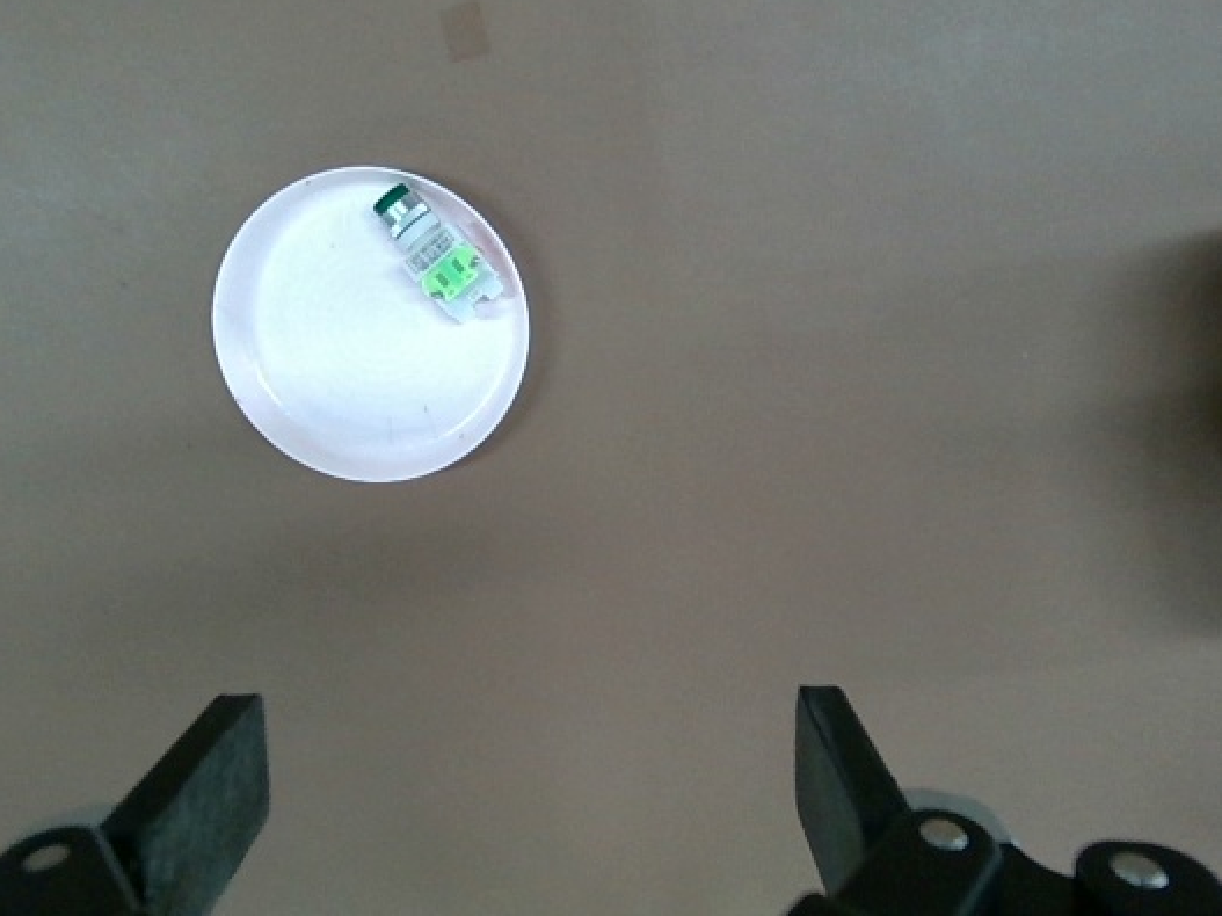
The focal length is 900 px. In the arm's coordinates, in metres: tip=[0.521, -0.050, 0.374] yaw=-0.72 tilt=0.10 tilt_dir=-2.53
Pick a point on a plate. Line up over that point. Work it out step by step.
Plate: at (342, 360)
Going straight down, the gripper lands at: (592, 354)
Gap right in the image ≈ -0.152 m
Gap up in the image ≈ -0.001 m
Image right, in the arm's axes = (cos(yaw), sin(yaw)) = (cos(-0.72), sin(-0.72)) = (0.752, -0.659)
Image up, in the arm's axes = (-sin(yaw), cos(yaw)) = (0.659, 0.752)
Move = gap right * image right + gap up * image up = -0.152 * (0.752, -0.659) + (-0.001) * (0.659, 0.752) = (-0.115, 0.099) m
Goal = tip + move = (0.521, -0.050) + (-0.115, 0.099) = (0.406, 0.049) m
Length of the move = sqrt((-0.115)^2 + 0.099^2) = 0.152 m
Already lined up (within 0.02 m)? 0.152 >= 0.02, so no
